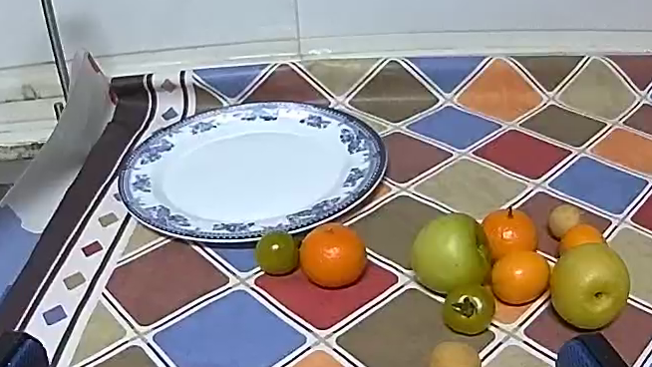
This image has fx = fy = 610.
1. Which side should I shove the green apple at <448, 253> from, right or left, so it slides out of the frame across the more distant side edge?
Right.
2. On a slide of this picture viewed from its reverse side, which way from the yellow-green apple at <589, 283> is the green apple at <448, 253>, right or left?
Right.
